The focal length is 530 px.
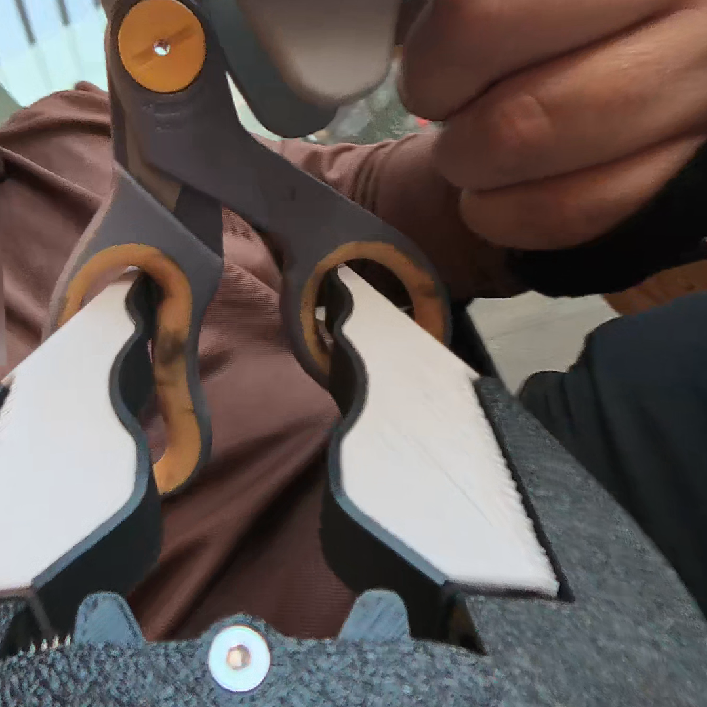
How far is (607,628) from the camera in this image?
0.07m

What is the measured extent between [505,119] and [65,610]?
112mm

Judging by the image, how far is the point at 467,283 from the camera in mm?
276

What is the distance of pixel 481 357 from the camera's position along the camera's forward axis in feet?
1.69

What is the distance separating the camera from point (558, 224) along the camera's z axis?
126 millimetres

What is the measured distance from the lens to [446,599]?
6.8 cm

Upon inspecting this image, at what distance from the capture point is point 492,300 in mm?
1661

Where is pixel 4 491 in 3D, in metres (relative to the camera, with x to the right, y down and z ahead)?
(-0.048, 0.019, 0.066)

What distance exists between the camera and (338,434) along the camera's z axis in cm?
8.6

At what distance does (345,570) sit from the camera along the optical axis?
0.08 m

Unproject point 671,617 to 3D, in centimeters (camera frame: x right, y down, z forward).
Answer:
(3.4, 2.9, 7.0)

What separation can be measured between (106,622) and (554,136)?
0.362 feet

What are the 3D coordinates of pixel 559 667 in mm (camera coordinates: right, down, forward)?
(20, 32, 63)

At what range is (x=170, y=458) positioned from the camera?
0.417 feet
